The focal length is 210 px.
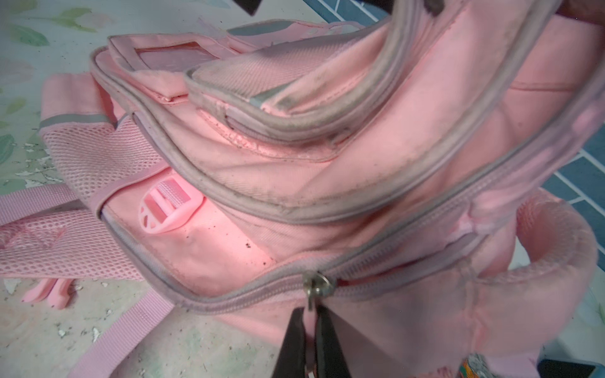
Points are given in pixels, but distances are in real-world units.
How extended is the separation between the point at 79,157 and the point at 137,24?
0.306m

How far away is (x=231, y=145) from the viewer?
0.397ft

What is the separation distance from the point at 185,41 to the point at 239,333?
0.292 m

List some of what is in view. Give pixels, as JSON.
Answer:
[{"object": "metal zipper slider", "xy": [315, 287]}]

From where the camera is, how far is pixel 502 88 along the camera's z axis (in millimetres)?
75

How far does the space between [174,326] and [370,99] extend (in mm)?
219

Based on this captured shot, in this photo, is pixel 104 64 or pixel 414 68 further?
pixel 104 64

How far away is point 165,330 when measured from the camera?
0.179 m

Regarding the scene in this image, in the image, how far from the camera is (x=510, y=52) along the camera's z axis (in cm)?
7.5

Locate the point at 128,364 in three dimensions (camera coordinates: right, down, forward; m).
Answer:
(-0.139, 0.121, 0.164)

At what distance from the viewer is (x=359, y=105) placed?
0.287ft

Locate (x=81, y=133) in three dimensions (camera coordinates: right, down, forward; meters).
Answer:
(-0.169, -0.045, 0.159)

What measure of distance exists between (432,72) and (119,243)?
195mm

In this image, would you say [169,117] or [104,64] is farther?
[104,64]

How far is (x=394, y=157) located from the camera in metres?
0.086

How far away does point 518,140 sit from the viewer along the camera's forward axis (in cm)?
8.4

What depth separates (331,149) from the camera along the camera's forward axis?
0.106 meters

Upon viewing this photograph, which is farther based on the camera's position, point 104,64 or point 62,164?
point 104,64
